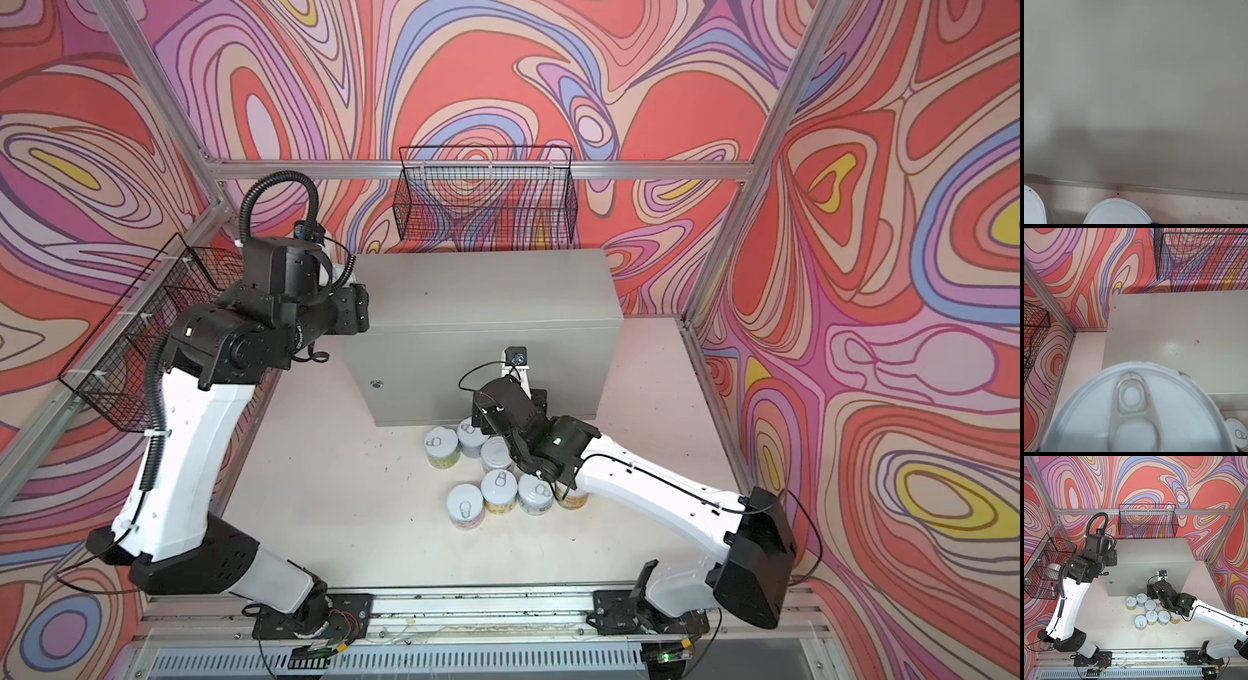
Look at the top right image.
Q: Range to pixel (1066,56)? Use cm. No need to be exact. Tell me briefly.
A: Pixel (1066,56) appears at a camera distance of 12 centimetres.
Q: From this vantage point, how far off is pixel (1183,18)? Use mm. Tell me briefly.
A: Pixel (1183,18) lies at roughly 115 millimetres from the camera.
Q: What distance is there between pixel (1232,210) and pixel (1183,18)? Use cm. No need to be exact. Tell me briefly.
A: A string stretched from pixel (1232,210) to pixel (1183,18) would measure 30 centimetres.
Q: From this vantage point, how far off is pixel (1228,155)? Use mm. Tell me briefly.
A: In camera coordinates, pixel (1228,155) has a depth of 250 millimetres.
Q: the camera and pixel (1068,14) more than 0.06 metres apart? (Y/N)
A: Y
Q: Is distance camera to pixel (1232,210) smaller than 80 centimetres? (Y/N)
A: Y
